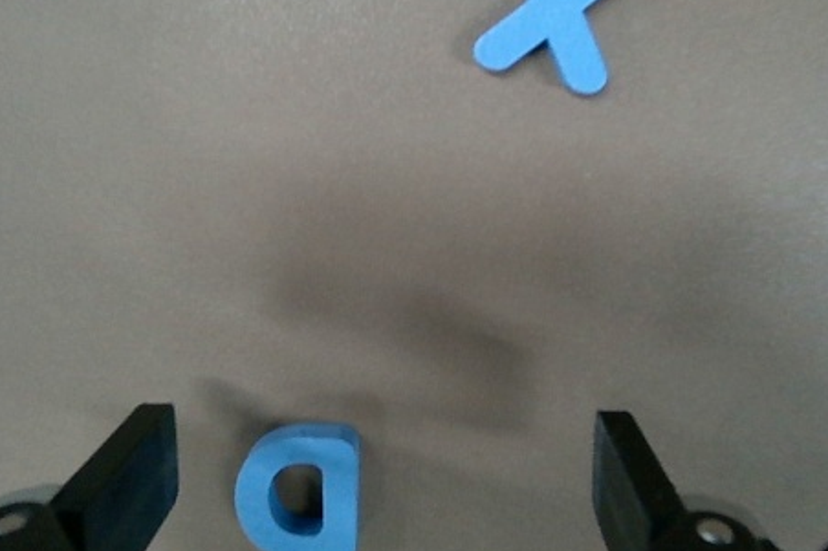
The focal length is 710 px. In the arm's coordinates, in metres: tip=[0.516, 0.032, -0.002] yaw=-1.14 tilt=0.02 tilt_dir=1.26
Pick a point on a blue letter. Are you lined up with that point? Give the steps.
Blue letter: pixel (281, 533)
Going straight down, the gripper lands at: (387, 433)
Offset right in the picture ≈ -0.025 m
Offset up in the picture ≈ -0.021 m
Picture right, in the arm's axes = (cos(yaw), sin(yaw)) = (cos(-1.14), sin(-1.14)) = (0.418, -0.909)
Picture up, in the arm's axes = (-sin(yaw), cos(yaw)) = (0.909, 0.418)
Move = offset right * picture right + offset up * picture up = -0.025 * (0.418, -0.909) + (-0.021) * (0.909, 0.418) = (-0.030, 0.014) m
New position = tip + move = (0.516, 0.032) + (-0.030, 0.014) = (0.486, 0.046) m
Length of the move = sqrt((-0.030)^2 + 0.014^2) = 0.033 m
Lined up (within 0.02 m)? 0.033 >= 0.02, so no
